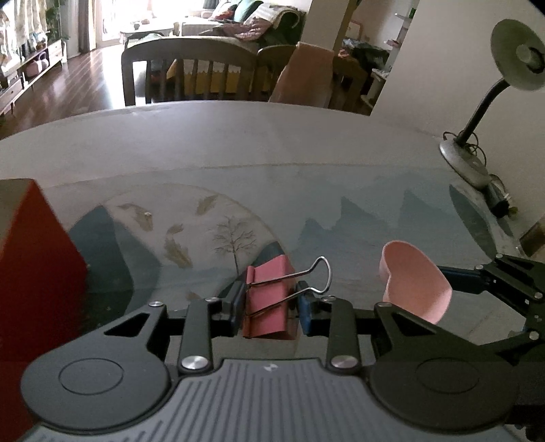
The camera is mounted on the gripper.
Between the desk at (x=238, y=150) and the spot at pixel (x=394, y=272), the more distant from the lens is the desk at (x=238, y=150).
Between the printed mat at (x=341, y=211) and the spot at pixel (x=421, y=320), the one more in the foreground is the spot at pixel (x=421, y=320).
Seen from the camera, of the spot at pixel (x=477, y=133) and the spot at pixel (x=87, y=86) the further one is the spot at pixel (x=87, y=86).
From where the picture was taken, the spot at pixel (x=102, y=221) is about 22.2 cm away.
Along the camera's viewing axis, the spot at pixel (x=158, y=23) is 223.0 cm out.
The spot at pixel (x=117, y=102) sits 174.8 cm from the camera.
